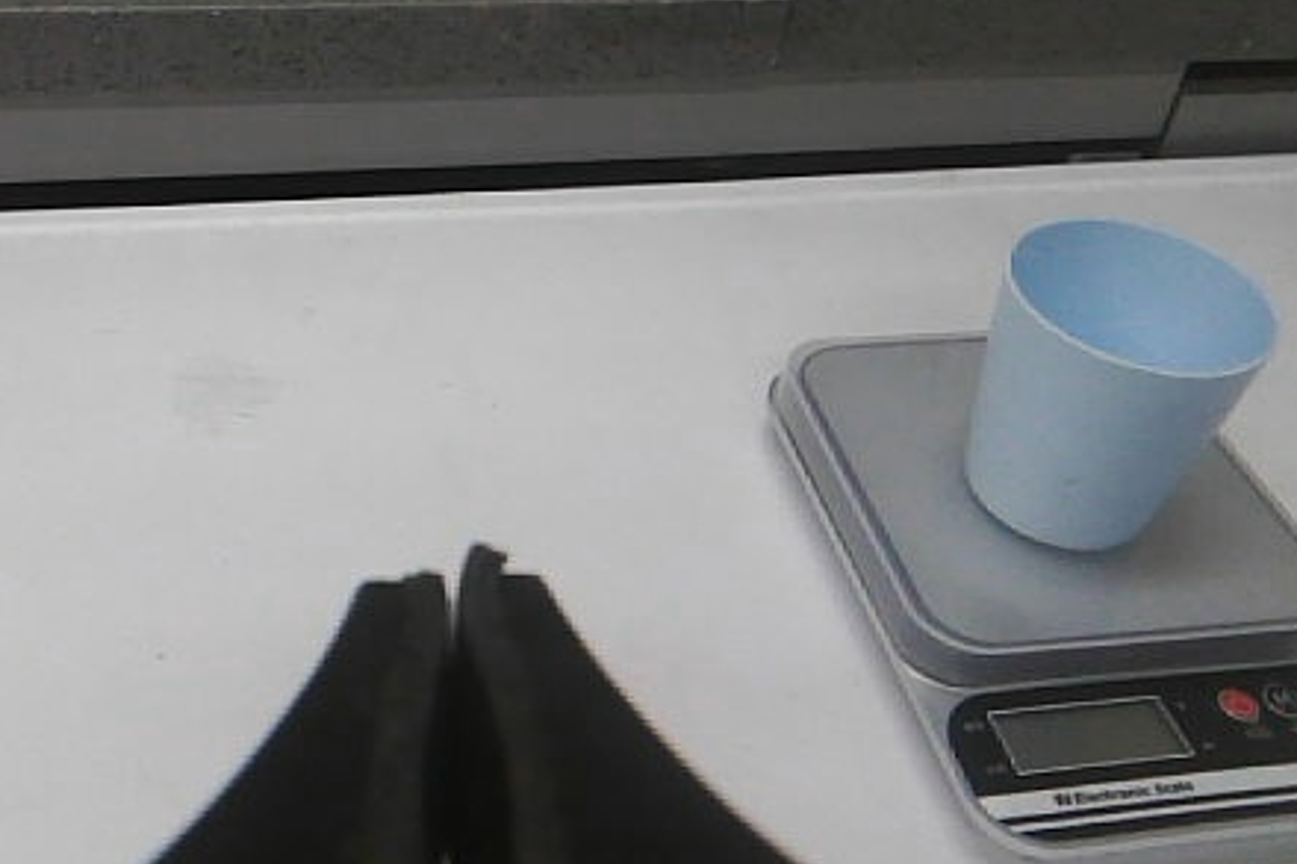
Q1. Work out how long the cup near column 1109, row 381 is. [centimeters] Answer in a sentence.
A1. Measured along its longest side, the cup near column 1109, row 381 is about 10.1 centimeters.

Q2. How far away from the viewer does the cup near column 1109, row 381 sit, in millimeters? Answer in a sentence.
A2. Seen from the camera, the cup near column 1109, row 381 lies at a depth of 401 millimeters.

